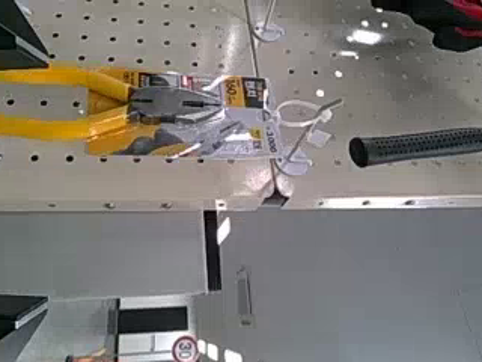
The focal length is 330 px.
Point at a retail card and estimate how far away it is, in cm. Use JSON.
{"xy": [246, 97], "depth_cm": 24.4}
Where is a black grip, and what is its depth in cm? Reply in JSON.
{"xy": [424, 148], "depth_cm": 25.3}
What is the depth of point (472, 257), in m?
1.099
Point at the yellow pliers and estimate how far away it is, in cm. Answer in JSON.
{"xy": [50, 130], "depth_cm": 19.4}
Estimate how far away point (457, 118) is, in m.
0.377
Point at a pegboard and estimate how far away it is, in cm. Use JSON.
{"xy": [124, 181], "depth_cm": 28.5}
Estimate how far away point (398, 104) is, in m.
0.371
